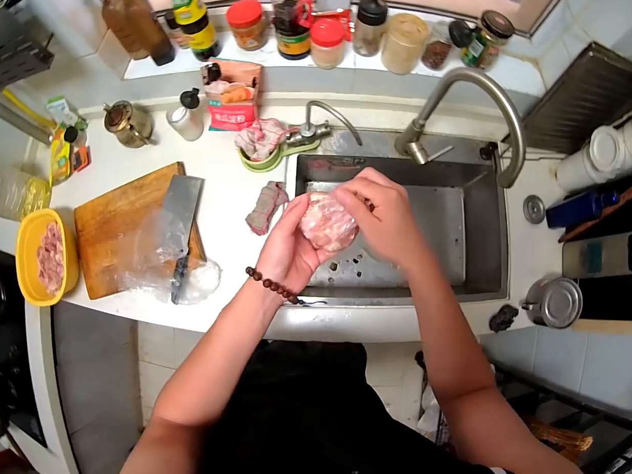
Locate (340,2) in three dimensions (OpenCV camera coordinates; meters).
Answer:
(0.051, -0.507, 0.541)

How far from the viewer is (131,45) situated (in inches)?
22.32

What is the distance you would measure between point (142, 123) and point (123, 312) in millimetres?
505

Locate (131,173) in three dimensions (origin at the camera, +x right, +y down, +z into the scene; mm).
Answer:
(-544, -171, 791)

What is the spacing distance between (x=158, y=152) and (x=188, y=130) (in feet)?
0.461

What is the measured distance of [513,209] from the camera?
2.367ft

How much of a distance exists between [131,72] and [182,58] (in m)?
0.146

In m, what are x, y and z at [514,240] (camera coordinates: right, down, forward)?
(0.532, 0.023, 0.720)

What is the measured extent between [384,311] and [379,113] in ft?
1.601

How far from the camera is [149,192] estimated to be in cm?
71.6

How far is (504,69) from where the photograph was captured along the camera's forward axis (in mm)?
617

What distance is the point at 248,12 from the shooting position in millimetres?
517

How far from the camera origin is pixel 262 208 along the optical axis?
703 millimetres

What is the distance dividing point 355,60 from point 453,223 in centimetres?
60.7

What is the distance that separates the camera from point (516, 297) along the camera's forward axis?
27.61 inches

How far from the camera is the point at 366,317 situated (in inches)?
27.18

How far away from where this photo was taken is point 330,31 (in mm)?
522
